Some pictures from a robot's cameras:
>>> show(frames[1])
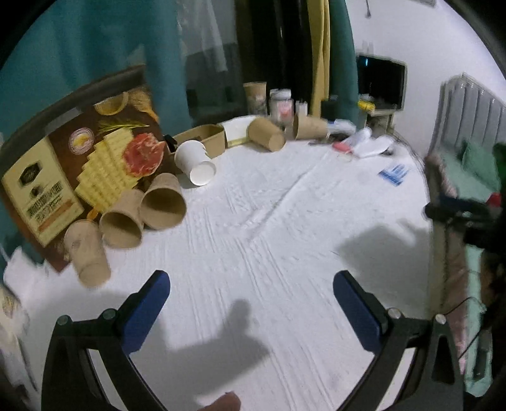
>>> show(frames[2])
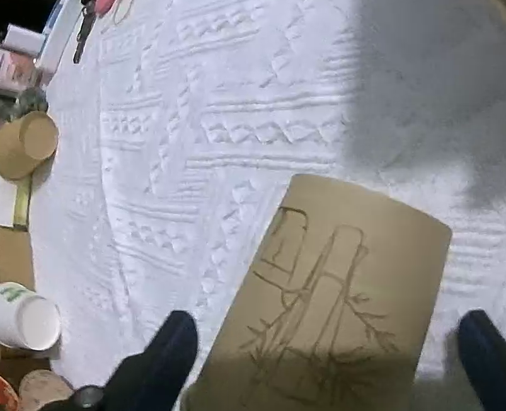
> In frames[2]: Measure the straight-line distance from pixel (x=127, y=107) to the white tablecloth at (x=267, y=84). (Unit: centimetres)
14
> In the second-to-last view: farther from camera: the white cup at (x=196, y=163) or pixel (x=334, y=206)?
white cup at (x=196, y=163)
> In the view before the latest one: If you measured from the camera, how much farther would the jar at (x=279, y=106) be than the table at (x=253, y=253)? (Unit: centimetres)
28
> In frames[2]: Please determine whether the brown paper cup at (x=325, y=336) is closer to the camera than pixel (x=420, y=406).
yes
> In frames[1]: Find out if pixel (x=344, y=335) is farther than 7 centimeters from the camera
yes
